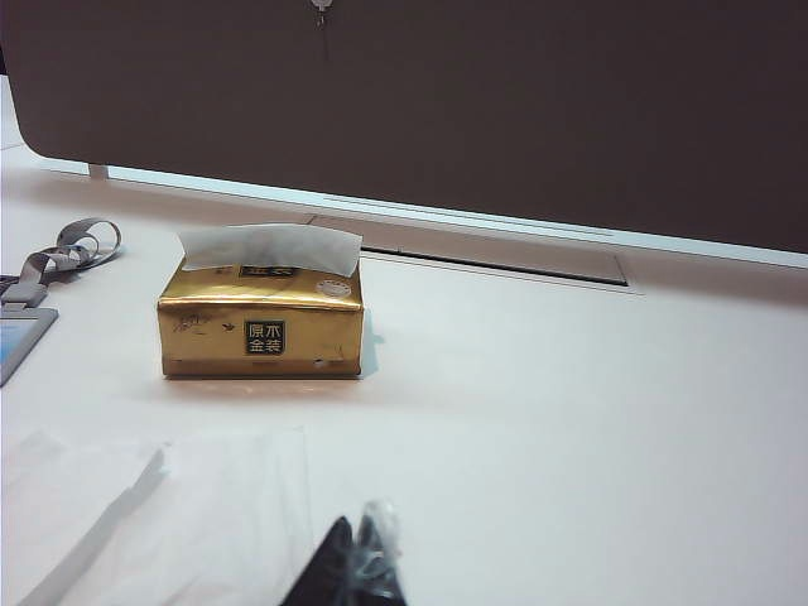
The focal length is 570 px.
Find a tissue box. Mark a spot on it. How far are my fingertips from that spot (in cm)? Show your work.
Where the fingertips would meet: at (357, 524), depth ~ 9.6 cm
Tissue box: at (234, 321), depth ~ 38.4 cm
Forward = object depth - fingertip depth = 38.4 - 9.6 = 28.8 cm
Right of the fingertips ~ -10.9 cm
Down from the fingertips ~ -2.4 cm
Total distance = sqrt(forward**2 + right**2 + down**2) = sqrt(28.8**2 + (-10.9)**2 + (-2.4)**2) = 30.9 cm
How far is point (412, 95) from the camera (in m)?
0.671
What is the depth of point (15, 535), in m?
0.272
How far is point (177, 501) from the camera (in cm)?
30.0
